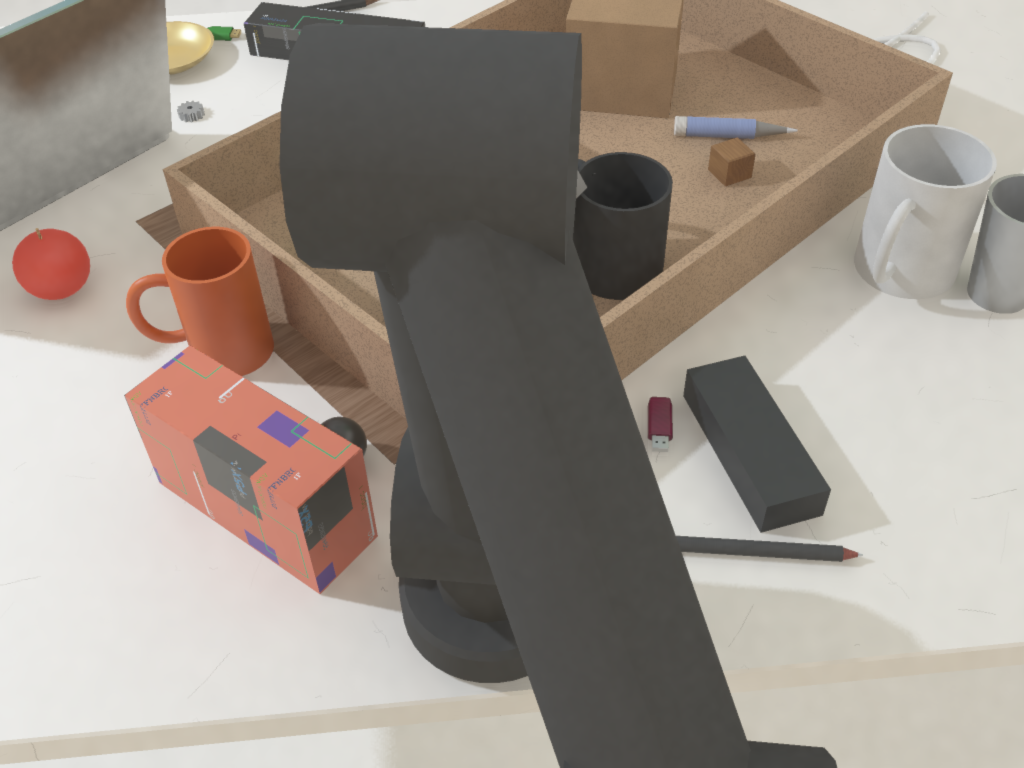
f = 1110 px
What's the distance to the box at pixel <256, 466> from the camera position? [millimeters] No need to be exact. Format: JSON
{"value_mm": 693}
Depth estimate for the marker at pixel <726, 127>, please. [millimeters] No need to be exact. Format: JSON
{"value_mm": 1072}
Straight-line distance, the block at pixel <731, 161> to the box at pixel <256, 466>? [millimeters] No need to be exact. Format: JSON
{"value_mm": 545}
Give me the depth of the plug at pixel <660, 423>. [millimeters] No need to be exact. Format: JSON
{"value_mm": 827}
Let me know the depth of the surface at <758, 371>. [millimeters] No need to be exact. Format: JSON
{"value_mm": 874}
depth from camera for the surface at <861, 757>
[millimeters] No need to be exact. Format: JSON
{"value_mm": 1552}
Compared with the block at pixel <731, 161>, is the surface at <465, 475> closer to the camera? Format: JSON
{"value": true}
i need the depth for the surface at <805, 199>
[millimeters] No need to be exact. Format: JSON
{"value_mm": 938}
